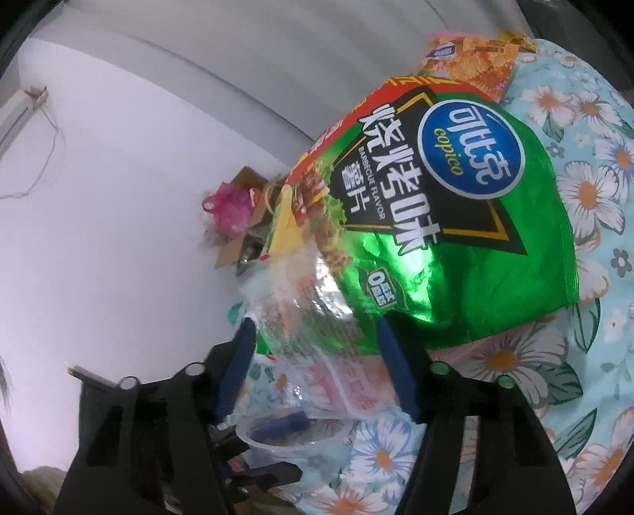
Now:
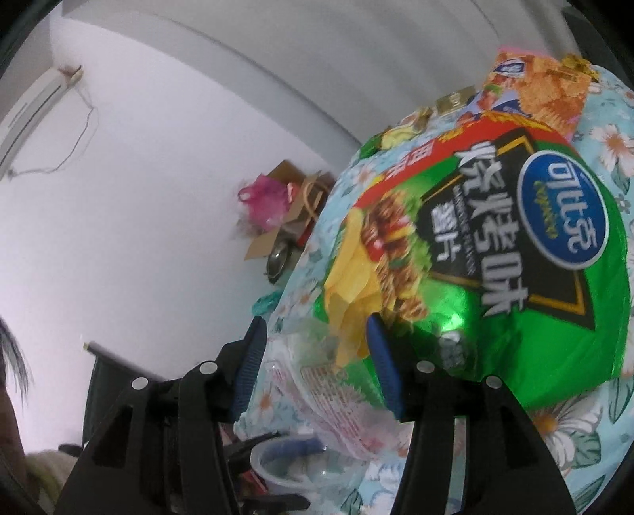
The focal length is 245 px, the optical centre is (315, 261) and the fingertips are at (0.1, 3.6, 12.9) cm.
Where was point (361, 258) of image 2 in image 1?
[293, 226]
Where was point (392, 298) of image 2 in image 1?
[316, 253]
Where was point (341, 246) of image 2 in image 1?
[278, 220]
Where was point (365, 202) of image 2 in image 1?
[293, 178]
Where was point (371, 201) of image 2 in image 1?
[298, 176]
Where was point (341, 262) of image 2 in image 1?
[279, 233]
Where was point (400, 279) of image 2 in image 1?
[321, 235]
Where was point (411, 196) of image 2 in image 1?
[326, 164]
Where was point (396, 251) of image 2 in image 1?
[316, 212]
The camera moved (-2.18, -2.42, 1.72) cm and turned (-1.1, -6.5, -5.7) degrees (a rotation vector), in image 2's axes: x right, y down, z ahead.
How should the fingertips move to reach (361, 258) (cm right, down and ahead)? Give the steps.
Match in image 1: (293, 226)
Lens distortion: small
With the camera's turn undone = (293, 226) rotated by (1.1, 6.5, 5.7) degrees = (325, 221)
Parallax in y = 221 - 258 = -37 px
Pixels from centre = 221 - 261 = -40 px
Depth = (focal length * move down - pixels from centre * move ahead) / parallax = (245 * (-2.42) - (-40) * 1.72) / (-37) = (-592.9 - (-68.8)) / (-37) = -524.1 / (-37) = 14.2 cm
Right of the camera = (x - centre x) * depth / focal length = (361 - 315) * 14.2 / 245 = 2.7 cm
Down from the camera = (y - centre y) * depth / focal length = (258 - 261) * 14.2 / 245 = -0.2 cm
Offset = (right, down, depth) - fingertips = (2.7, -0.2, 14.2) - (0.1, 3.6, 12.9) = (2.6, -3.8, 1.3) cm
Would closing now pinch that exact spot? no
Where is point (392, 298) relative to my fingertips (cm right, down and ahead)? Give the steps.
Match in image 1: (316, 253)
Lens distortion: small
With the camera's turn undone = (316, 253) rotated by (1.1, 6.5, 5.7) degrees = (345, 250)
Parallax in y = 250 - 298 = -48 px
Pixels from centre = 250 - 261 = -11 px
Depth = (focal length * move down - pixels from centre * move ahead) / parallax = (245 * (-2.42) - (-11) * 1.72) / (-48) = (-592.9 - (-18.92)) / (-48) = -573.98 / (-48) = 12.0 cm
Right of the camera: about 3.9 cm
Down from the camera: about 1.9 cm
Offset = (right, down, depth) - fingertips = (3.9, 1.9, 12.0) - (0.1, 3.6, 12.9) = (3.8, -1.7, -0.9) cm
Would closing now pinch that exact spot? no
